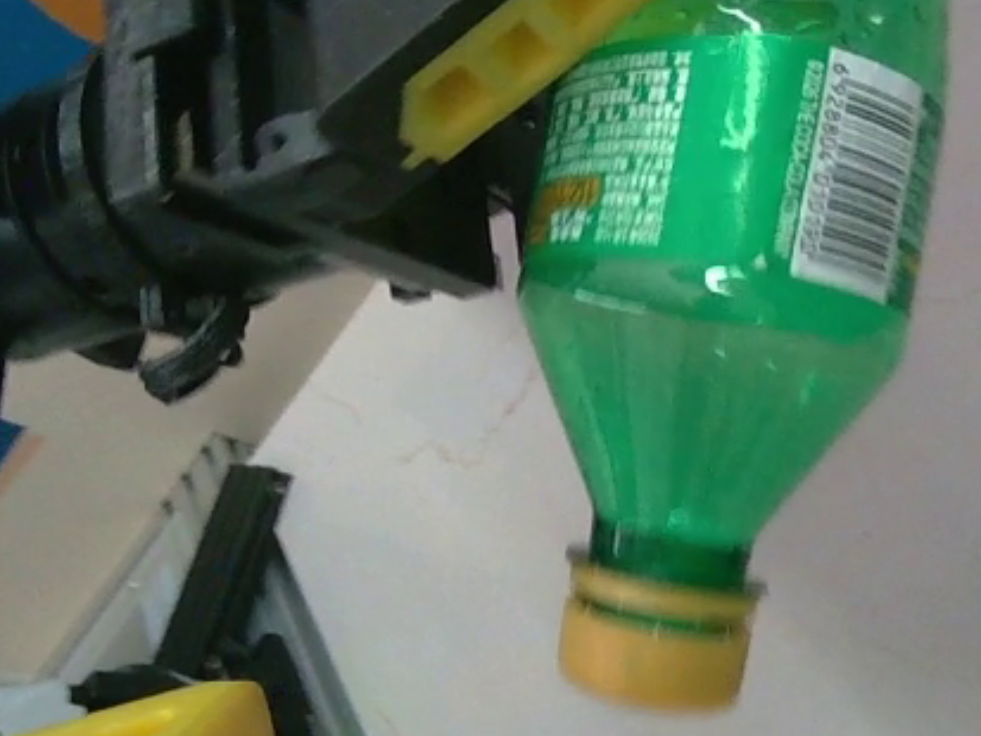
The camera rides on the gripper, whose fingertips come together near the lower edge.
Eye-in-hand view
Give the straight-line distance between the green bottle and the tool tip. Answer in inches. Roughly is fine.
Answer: 3 in
